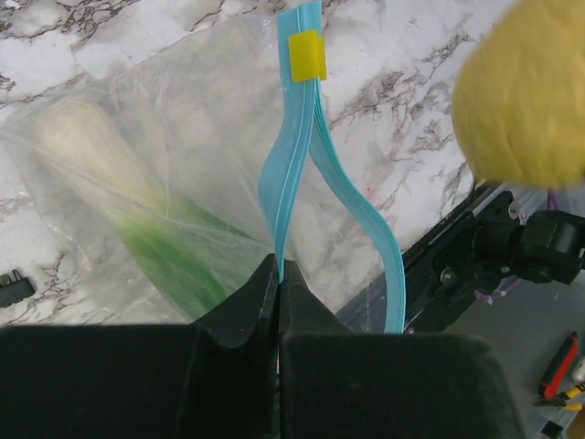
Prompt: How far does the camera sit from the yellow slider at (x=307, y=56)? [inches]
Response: 4.2 inches.

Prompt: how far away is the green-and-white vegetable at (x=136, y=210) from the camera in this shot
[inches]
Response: 12.4 inches.

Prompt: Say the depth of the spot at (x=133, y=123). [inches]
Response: 12.2 inches.

